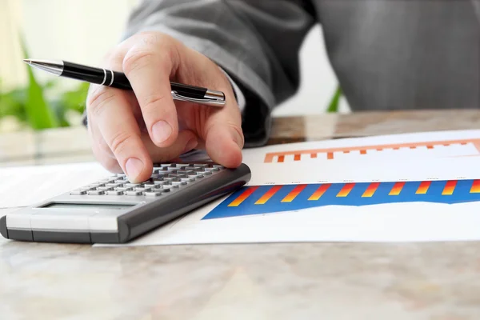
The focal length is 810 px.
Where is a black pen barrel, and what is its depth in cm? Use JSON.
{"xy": [121, 80], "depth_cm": 54.3}
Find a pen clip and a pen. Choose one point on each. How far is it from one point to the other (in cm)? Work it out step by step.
Pen clip: pixel (198, 101), depth ≈ 56.5 cm
Pen: pixel (124, 82), depth ≈ 54.5 cm
Difference in the image plane ≈ 5.0 cm
Depth difference = 56.5 − 54.5 = 2.0 cm
Distance = √(difference in the image plane² + depth difference²) = √(5.0² + 2.0²) = 5.4 cm
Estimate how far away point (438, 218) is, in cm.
43.8
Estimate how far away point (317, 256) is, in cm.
40.5
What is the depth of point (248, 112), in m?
0.706
